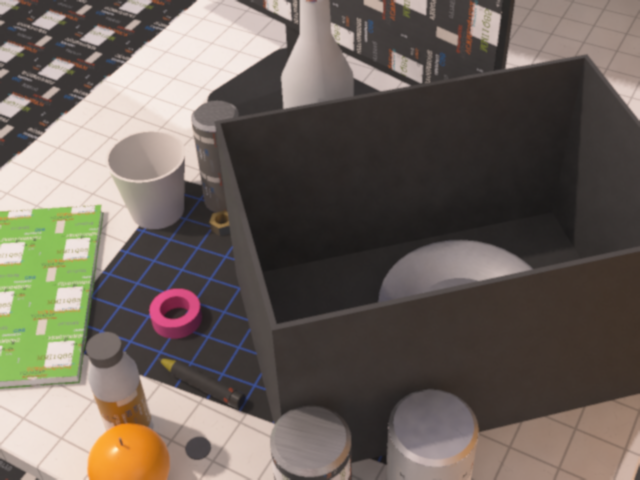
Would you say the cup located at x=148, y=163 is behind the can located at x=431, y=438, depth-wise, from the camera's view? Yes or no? yes
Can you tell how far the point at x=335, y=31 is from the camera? 109.7 centimetres
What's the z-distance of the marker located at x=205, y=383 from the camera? 91.1 centimetres
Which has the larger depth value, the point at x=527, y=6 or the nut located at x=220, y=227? the point at x=527, y=6
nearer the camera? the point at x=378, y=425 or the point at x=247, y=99 the point at x=378, y=425
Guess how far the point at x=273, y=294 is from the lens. 100.5 centimetres
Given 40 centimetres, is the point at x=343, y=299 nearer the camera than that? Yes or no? no
